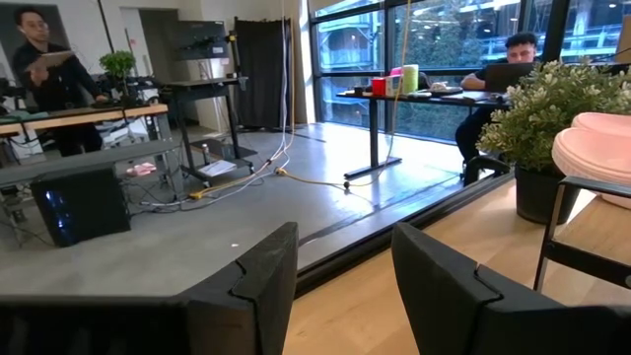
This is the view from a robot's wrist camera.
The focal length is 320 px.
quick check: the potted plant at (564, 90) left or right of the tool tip right
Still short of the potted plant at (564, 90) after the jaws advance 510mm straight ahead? No.
